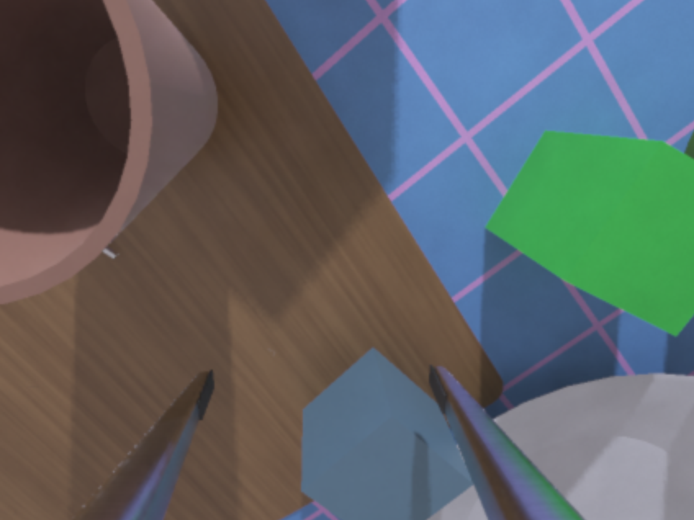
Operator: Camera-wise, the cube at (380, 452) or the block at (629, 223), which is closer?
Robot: The nearer one is the block.
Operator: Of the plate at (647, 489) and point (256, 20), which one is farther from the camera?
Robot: Probably the plate at (647, 489).
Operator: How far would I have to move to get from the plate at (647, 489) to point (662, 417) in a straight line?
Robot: Best guess: 5.2 centimetres.
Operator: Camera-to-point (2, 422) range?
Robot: Somewhere near 19.2 centimetres.
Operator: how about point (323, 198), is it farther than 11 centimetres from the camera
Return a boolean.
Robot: true
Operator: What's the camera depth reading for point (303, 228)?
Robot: Roughly 17.4 centimetres from the viewpoint.
